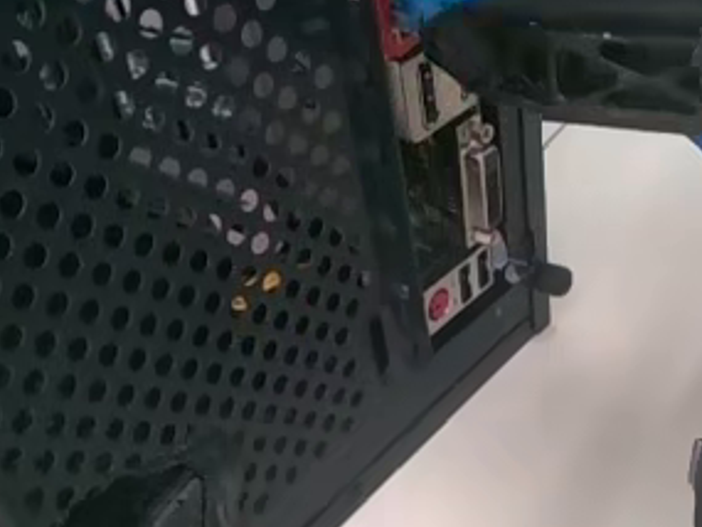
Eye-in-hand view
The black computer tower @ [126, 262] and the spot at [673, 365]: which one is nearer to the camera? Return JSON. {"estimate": "black computer tower @ [126, 262]"}
